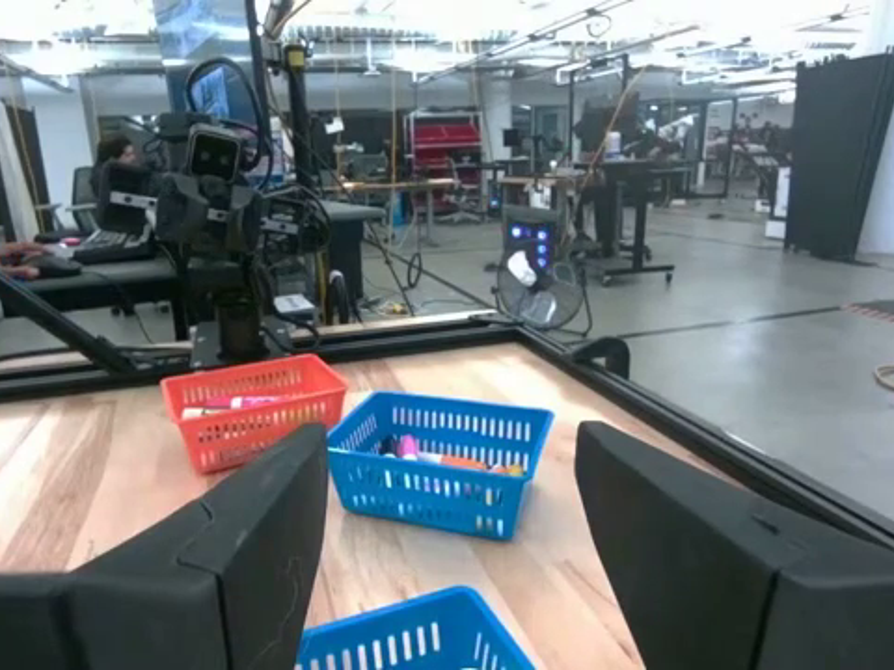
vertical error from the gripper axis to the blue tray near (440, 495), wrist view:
18.4 centimetres down
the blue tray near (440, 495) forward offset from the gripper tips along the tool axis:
24.5 centimetres
